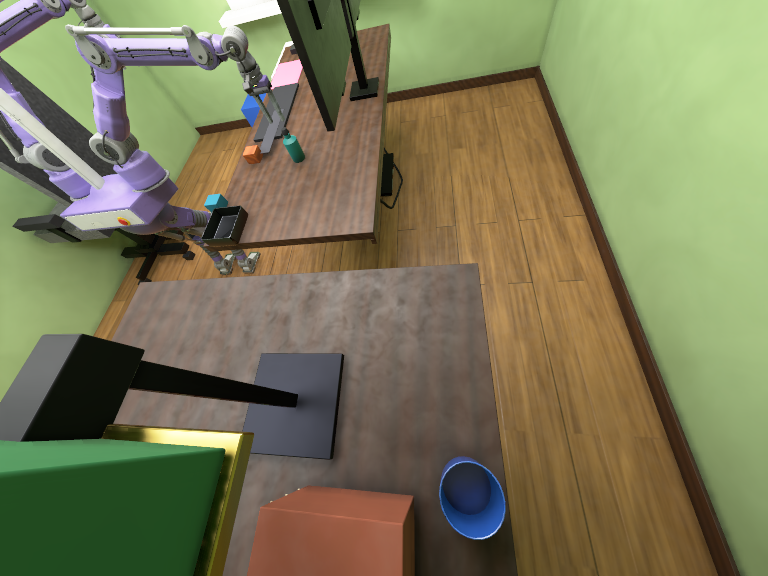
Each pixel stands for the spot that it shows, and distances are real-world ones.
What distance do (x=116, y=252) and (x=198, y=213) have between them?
1253mm

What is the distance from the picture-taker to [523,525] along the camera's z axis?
1.09 metres

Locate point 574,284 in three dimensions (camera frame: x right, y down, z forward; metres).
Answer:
(1.045, -0.019, 1.486)

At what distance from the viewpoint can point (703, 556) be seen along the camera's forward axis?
3.179 feet

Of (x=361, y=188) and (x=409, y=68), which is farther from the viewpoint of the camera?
(x=409, y=68)

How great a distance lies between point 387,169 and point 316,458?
2.07 metres

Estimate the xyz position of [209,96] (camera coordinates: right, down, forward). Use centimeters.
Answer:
(-169.0, -185.5, 262.3)

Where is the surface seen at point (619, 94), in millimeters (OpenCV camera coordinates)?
(1174, -965, 1351)

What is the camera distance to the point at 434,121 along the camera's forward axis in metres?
2.33

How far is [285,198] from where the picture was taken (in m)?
1.12

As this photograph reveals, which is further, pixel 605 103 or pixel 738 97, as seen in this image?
pixel 605 103

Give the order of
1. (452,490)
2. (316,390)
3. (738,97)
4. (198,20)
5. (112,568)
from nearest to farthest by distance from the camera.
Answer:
1. (112,568)
2. (452,490)
3. (316,390)
4. (738,97)
5. (198,20)

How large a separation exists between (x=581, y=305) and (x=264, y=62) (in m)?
3.06

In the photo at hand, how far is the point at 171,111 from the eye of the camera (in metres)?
2.65

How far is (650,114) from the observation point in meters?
1.17

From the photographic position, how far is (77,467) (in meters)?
0.11

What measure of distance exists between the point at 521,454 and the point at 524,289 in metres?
0.82

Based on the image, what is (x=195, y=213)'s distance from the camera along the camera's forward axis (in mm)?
1488

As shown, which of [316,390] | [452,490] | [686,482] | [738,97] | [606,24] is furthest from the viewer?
[606,24]

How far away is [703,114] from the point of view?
944mm

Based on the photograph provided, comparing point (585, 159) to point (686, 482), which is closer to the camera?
point (686, 482)

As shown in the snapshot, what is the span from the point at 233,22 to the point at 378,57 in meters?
1.36

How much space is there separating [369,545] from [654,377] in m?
1.49
